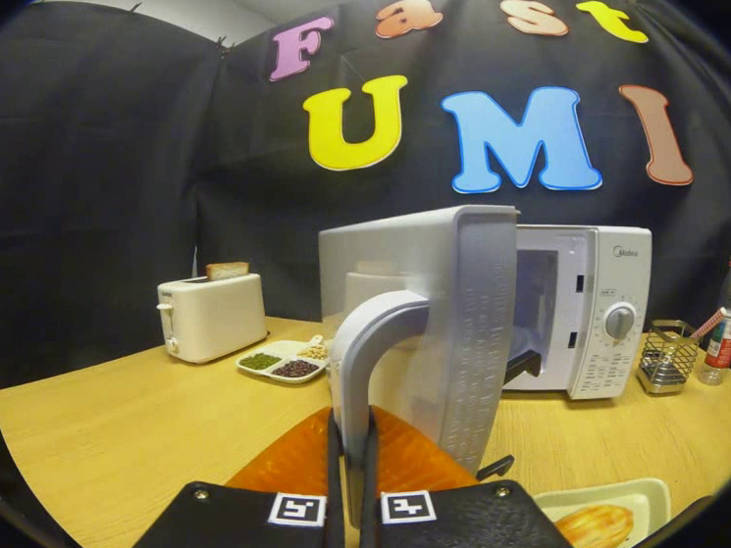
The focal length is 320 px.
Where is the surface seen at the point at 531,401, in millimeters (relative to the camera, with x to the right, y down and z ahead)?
(213, 183, 339)

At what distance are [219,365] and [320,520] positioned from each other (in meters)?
0.522

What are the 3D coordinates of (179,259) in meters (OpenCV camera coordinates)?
(-0.601, -0.059, 0.916)

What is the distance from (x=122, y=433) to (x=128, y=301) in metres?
0.646

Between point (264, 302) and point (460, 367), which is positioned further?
point (264, 302)

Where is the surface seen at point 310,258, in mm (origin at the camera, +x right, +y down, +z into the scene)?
(-147, -49, 851)

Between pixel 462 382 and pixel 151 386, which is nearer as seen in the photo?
pixel 462 382

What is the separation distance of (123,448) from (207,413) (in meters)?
0.132

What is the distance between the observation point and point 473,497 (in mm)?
60

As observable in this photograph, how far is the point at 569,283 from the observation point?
0.321 m

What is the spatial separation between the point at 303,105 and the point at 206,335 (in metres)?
0.774

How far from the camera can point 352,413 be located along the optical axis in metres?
0.111

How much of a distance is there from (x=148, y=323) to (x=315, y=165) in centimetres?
73.5

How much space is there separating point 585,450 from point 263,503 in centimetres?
33.0

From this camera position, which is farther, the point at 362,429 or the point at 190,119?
the point at 190,119

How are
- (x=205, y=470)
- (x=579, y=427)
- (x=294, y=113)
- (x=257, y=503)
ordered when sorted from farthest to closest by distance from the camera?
(x=294, y=113)
(x=579, y=427)
(x=205, y=470)
(x=257, y=503)

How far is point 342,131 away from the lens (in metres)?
0.779

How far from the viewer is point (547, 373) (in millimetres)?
342

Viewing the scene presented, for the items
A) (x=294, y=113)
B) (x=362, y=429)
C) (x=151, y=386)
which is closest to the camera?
(x=362, y=429)

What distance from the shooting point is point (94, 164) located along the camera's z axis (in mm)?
612

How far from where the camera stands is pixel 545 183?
23.09 inches

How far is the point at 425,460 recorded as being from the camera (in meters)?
0.090

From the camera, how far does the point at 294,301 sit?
88.0 centimetres
